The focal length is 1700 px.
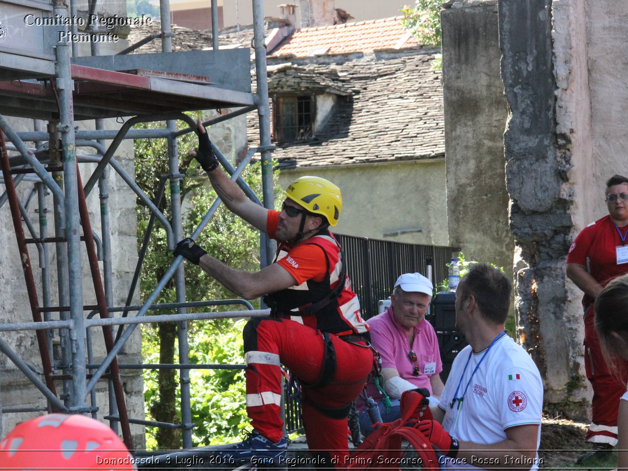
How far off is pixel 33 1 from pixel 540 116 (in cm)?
811

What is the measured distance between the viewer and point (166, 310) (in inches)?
1111

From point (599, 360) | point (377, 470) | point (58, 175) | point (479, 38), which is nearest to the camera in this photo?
point (377, 470)

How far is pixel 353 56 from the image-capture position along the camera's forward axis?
47652 millimetres

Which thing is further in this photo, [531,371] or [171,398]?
[171,398]

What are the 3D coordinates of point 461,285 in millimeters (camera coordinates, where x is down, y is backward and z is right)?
(214, -7283, 633)

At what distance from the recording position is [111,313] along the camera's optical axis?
48.3 feet

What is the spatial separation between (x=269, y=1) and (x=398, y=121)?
23972 mm

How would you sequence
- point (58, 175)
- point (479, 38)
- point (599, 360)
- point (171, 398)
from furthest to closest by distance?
point (479, 38)
point (171, 398)
point (599, 360)
point (58, 175)

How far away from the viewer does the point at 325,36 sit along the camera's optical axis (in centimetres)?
5159

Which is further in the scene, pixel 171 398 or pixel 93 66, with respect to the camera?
pixel 171 398

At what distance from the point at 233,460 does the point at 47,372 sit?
279cm

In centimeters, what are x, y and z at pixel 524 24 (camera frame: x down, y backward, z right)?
(-194, -1565, 194)

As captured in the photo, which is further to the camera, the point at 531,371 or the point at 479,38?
the point at 479,38

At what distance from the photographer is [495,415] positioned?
672 centimetres

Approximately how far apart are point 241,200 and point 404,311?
1.83 metres

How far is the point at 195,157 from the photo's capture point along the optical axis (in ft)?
31.3

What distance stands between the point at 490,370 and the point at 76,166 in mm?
2581

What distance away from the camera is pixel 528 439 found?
646 centimetres

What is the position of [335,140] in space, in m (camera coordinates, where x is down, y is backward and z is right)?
(-2.31, -41.31, 0.53)

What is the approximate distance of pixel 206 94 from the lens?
9713 mm

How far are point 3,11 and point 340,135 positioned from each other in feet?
111

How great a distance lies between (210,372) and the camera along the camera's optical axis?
28882 millimetres
